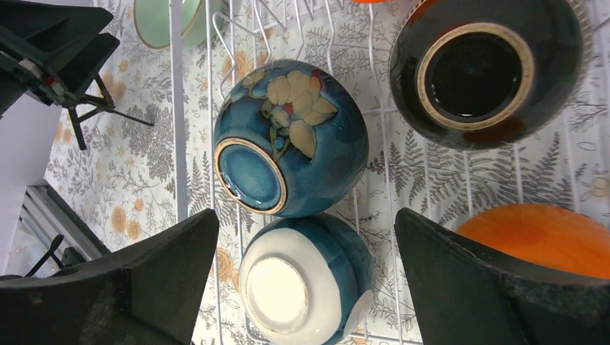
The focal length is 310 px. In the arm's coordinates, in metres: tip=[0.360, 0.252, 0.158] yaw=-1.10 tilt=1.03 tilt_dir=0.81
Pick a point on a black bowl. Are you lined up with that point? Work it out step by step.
Black bowl: at (490, 59)
Going straight down, the gripper lands at: (388, 205)
Gap right in the image ≈ 0.080 m
Gap up in the image ≈ 0.075 m
Image right, in the arm's axes = (cos(yaw), sin(yaw)) = (cos(-1.10), sin(-1.10)) = (0.454, -0.891)
Image up, in the arm's axes = (-sin(yaw), cos(yaw)) = (0.891, 0.454)
Move = gap right × image right + gap up × image up = 0.080 × (0.454, -0.891) + 0.075 × (0.891, 0.454) = (0.103, -0.037) m
Target = tip + move = (0.360, 0.252) + (0.103, -0.037) = (0.463, 0.215) m
Distance to move = √(0.103² + (-0.037)²) = 0.109 m
Lined up (within 0.02 m)? 0.109 ≥ 0.02, so no
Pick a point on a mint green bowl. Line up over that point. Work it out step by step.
Mint green bowl: at (157, 26)
Going straight down, the gripper lands at: (388, 205)
Gap right in the image ≈ -0.252 m
Gap up in the image ≈ 0.209 m
Image right, in the arm's axes = (cos(yaw), sin(yaw)) = (cos(-1.10), sin(-1.10)) = (0.454, -0.891)
Image up, in the arm's axes = (-sin(yaw), cos(yaw)) = (0.891, 0.454)
Move = gap right × image right + gap up × image up = -0.252 × (0.454, -0.891) + 0.209 × (0.891, 0.454) = (0.072, 0.319) m
Target = tip + move = (0.360, 0.252) + (0.072, 0.319) = (0.432, 0.571) m
Distance to move = √(0.072² + 0.319²) = 0.327 m
Lined up to begin with (within 0.02 m)? 0.327 ≥ 0.02, so no
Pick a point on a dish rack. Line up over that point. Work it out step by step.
Dish rack: at (283, 16)
Going straight down, the gripper lands at: (388, 205)
Gap right in the image ≈ -0.111 m
Gap up in the image ≈ 0.208 m
Image right, in the arm's axes = (cos(yaw), sin(yaw)) = (cos(-1.10), sin(-1.10)) = (0.454, -0.891)
Image up, in the arm's axes = (-sin(yaw), cos(yaw)) = (0.891, 0.454)
Move = gap right × image right + gap up × image up = -0.111 × (0.454, -0.891) + 0.208 × (0.891, 0.454) = (0.135, 0.193) m
Target = tip + move = (0.360, 0.252) + (0.135, 0.193) = (0.495, 0.445) m
Distance to move = √(0.135² + 0.193²) = 0.236 m
Lined up to begin with (within 0.02 m)? 0.236 ≥ 0.02, so no
